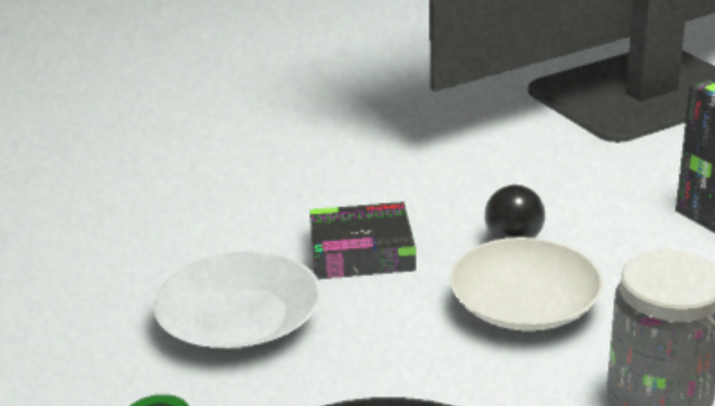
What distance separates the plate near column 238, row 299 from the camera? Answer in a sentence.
The depth at the plate near column 238, row 299 is 105.8 centimeters.
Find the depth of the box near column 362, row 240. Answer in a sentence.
The estimated depth of the box near column 362, row 240 from the camera is 108.9 centimeters.
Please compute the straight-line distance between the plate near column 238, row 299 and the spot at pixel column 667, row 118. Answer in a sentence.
The plate near column 238, row 299 and the spot at pixel column 667, row 118 are 53.7 centimeters apart.
